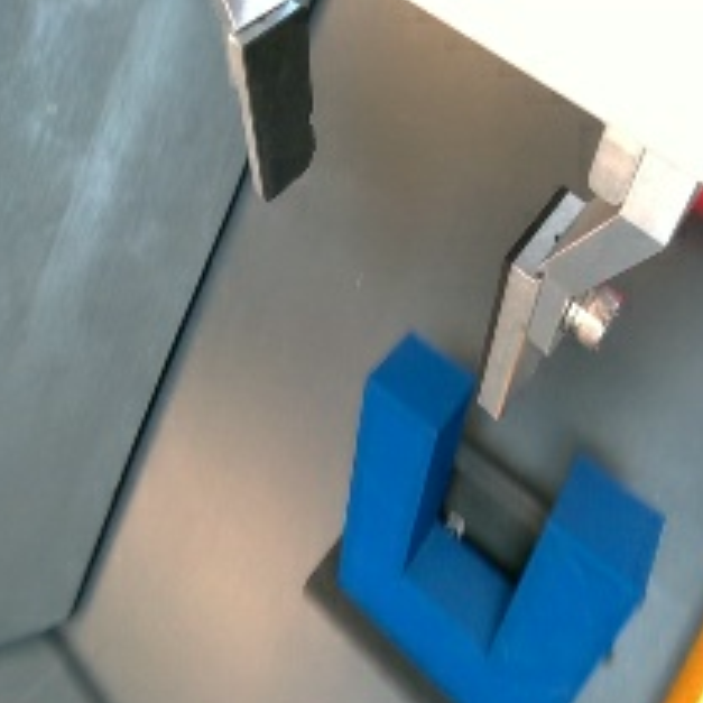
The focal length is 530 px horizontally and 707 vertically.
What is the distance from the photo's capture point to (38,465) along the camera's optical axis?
0.323 meters

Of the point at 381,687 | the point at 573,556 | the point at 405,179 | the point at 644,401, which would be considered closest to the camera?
the point at 573,556

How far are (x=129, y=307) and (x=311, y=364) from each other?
4.64 inches

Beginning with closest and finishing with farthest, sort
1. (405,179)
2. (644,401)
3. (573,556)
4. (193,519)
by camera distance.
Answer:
1. (573,556)
2. (644,401)
3. (405,179)
4. (193,519)

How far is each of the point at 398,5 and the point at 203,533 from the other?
262 millimetres

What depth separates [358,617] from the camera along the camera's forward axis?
241 mm

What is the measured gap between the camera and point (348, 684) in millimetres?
273

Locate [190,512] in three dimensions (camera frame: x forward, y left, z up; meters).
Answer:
(0.324, 0.100, -0.075)

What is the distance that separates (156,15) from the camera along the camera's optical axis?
0.302 m

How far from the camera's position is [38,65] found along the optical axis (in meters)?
0.291

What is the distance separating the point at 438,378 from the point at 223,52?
21.5 cm

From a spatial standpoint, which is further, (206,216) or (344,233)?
(206,216)

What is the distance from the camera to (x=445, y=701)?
0.223 metres

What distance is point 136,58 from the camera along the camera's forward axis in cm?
30.3

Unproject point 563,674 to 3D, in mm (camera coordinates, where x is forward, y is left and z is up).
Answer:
(177, -73, -83)

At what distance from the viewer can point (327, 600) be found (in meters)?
0.244

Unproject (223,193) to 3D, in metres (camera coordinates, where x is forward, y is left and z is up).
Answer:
(0.326, 0.079, 0.073)

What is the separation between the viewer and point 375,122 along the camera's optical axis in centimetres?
30.4

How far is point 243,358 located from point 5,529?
0.563 feet

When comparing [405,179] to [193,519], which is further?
[193,519]

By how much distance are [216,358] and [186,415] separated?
0.034 metres

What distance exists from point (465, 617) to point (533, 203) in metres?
0.154
